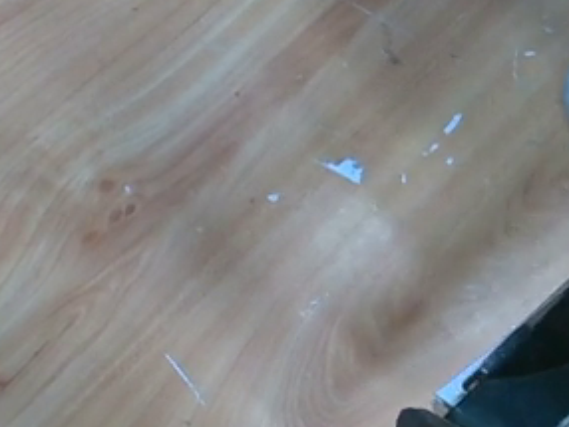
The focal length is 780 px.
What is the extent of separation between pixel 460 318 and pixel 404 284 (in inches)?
0.98

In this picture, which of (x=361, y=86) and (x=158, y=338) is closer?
(x=158, y=338)

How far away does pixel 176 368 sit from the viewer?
269mm

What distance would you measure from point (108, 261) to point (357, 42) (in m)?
0.116

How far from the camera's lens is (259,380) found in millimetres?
275

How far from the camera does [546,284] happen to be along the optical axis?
0.986 feet

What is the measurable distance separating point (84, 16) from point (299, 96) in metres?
0.079

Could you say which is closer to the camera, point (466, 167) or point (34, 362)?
point (34, 362)

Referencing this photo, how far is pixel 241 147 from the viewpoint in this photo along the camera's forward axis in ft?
0.911

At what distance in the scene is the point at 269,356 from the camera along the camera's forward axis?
0.908 feet

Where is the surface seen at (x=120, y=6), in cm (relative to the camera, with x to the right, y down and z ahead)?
(-5.6, -7.0, 27.0)

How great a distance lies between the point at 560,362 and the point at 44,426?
0.165 m

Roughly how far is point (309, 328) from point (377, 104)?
8.3cm

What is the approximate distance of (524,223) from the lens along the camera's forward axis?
30.0cm

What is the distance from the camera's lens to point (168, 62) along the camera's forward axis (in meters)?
0.273

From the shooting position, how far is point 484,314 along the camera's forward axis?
0.295 meters

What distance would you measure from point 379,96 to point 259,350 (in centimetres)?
10.0

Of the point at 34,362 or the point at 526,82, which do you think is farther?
the point at 526,82

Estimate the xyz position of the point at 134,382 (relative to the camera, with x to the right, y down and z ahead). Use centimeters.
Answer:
(-5.2, 5.9, 26.5)

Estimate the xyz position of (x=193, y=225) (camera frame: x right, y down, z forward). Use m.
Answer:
(-0.032, 0.004, 0.273)

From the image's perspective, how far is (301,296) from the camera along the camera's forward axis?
0.919 ft
